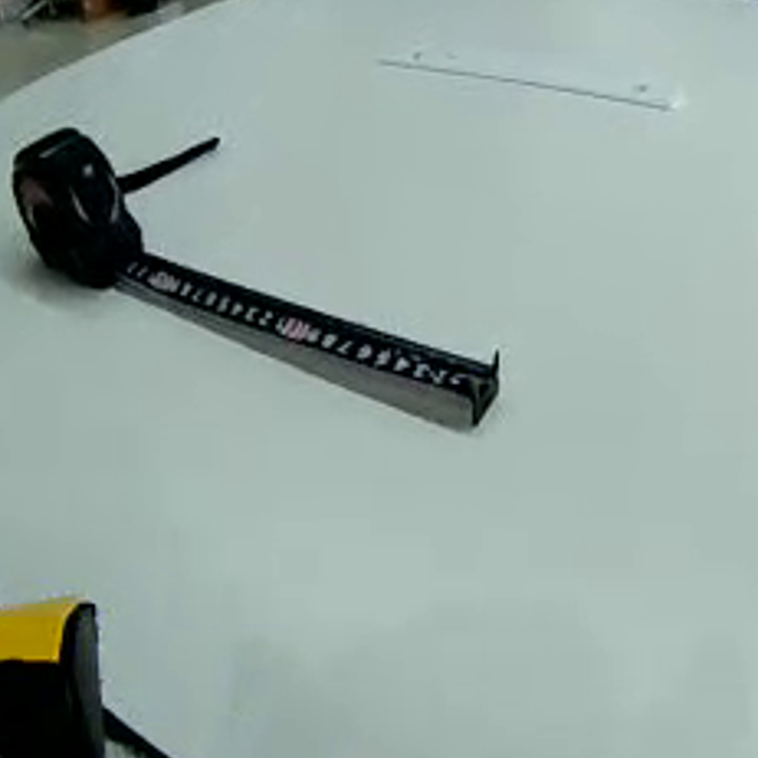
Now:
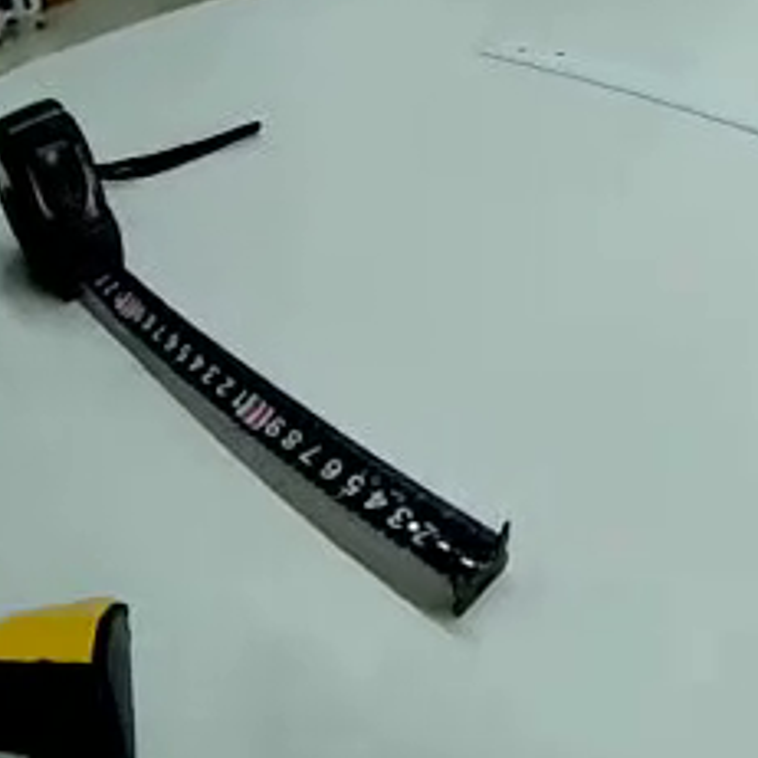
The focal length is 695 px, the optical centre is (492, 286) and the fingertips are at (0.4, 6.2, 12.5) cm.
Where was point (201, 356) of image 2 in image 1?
[239, 302]
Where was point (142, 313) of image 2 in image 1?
[177, 284]
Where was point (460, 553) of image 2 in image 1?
[469, 382]
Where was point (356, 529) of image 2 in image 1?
[392, 386]
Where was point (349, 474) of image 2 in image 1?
[378, 352]
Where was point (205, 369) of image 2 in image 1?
[245, 311]
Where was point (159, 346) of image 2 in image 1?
[200, 303]
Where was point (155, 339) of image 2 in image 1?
[196, 300]
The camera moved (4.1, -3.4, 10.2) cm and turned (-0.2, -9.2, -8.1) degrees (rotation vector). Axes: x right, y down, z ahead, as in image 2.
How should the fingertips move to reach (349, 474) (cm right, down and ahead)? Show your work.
In image 1: (378, 352)
Lens distortion: small
Without the rotation = (378, 352) rotated by (0.2, 9.2, 8.1) degrees = (482, 340)
Parallax in y = 340 - 474 = -134 px
Pixels from centre = 340 - 286 = 54 px
Depth = (focal length * move down - pixels from centre * move ahead) / parallax = (695 * (-3.4) - 54 * 10.2) / (-134) = (-2363 - 550.8) / (-134) = -2913.8 / (-134) = 21.7 cm
Right of the camera ~ -4.6 cm
Down from the camera ~ 6.1 cm
From the fingertips = (right, down, depth) - fingertips = (-4.6, 6.1, 21.7) - (0.4, 6.2, 12.5) = (-5.0, -0.1, 9.2) cm
Between the fingers? no
